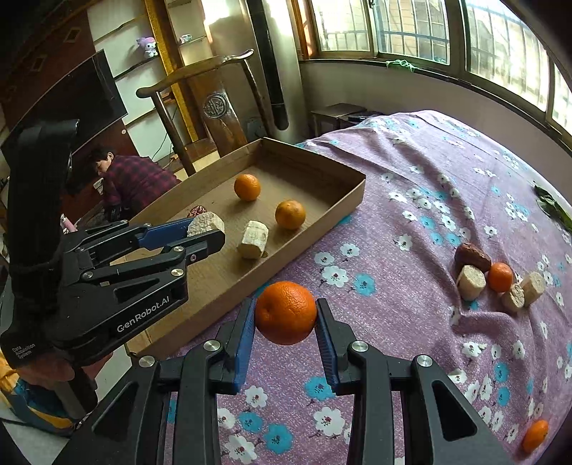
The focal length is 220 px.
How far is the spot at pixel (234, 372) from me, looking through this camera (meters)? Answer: 0.067
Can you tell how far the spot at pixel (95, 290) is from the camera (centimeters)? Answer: 8.0
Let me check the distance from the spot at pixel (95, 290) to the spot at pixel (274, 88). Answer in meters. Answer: 1.954
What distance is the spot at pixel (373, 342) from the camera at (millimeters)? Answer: 164
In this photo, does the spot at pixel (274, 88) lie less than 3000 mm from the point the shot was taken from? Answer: yes
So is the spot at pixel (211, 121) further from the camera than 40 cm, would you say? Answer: yes
